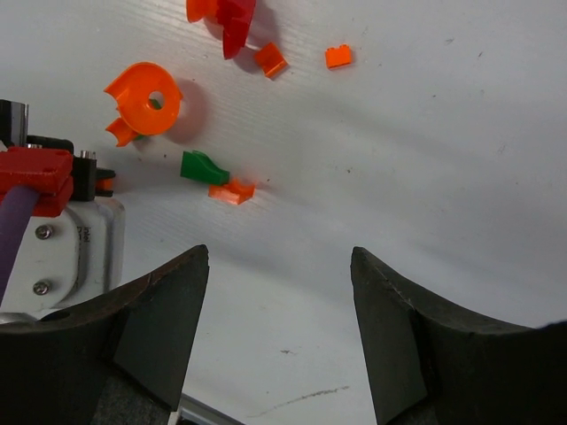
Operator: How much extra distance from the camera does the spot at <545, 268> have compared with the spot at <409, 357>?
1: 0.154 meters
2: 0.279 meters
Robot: 1
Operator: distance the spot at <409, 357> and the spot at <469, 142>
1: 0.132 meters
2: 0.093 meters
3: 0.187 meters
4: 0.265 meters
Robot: 3
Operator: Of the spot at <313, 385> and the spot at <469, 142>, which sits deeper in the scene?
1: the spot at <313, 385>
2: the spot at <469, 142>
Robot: 1
